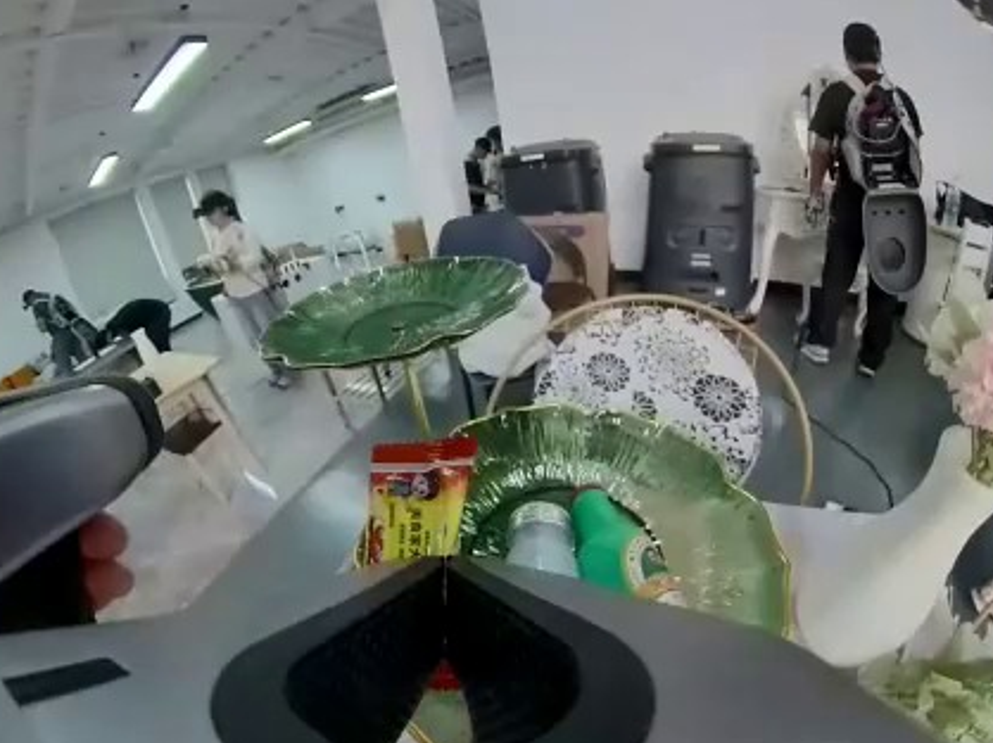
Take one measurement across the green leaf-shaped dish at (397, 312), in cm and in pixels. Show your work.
Physical span ≈ 16.2 cm
Edges: (259, 346), (526, 279)
Apparent span = √((526 − 259)² + (346 − 279)²) = 275 px
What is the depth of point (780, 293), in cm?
197.3
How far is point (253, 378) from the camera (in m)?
3.044
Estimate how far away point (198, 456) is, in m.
1.566
